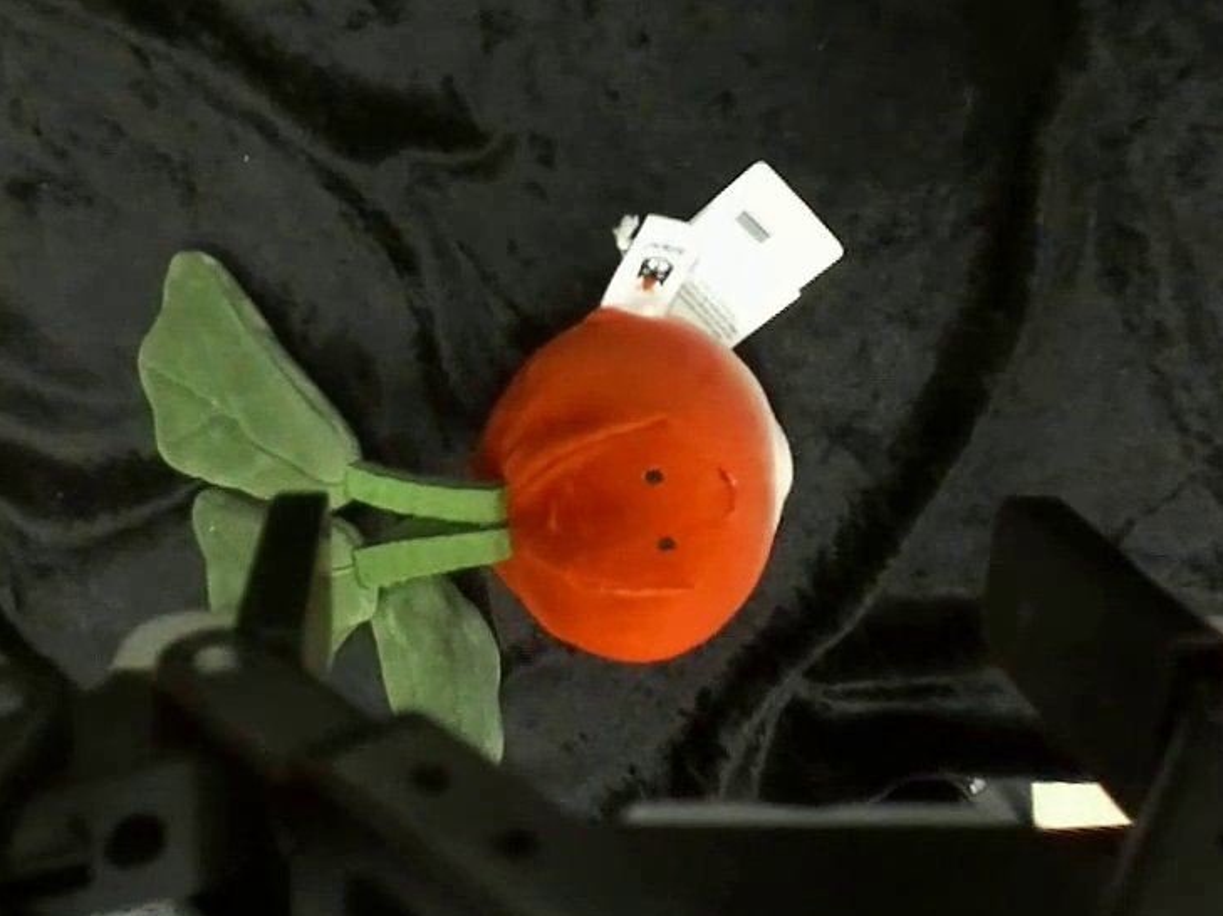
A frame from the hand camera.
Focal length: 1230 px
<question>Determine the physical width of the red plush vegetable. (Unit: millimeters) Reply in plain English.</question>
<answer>About 71 mm across.</answer>
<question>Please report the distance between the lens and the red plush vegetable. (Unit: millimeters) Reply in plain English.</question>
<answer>About 272 mm from the camera.</answer>
